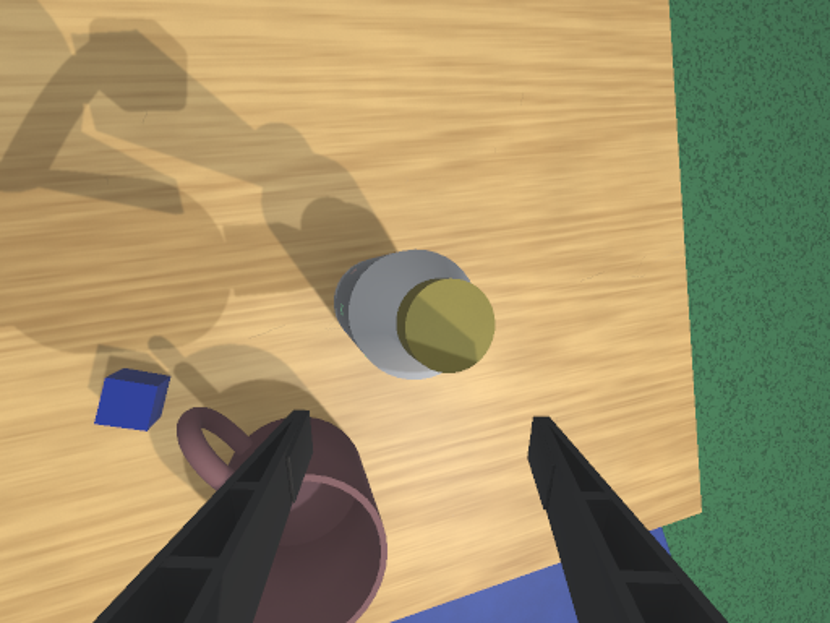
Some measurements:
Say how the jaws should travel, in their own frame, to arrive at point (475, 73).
Travel 31 millimetres to the right, 113 millimetres up and 204 millimetres forward.
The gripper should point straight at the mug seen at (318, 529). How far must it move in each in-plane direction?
62 millimetres to the left and 141 millimetres down to line up with the mug seen at (318, 529).
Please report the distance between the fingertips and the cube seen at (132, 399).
The cube seen at (132, 399) is 166 millimetres away.
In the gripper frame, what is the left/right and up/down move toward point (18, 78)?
Adjust 195 millimetres to the left and 103 millimetres up.
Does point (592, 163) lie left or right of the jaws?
From what I can see, right.
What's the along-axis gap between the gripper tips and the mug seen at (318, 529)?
90 millimetres forward.
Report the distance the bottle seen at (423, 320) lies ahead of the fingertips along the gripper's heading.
Approximately 24 millimetres.
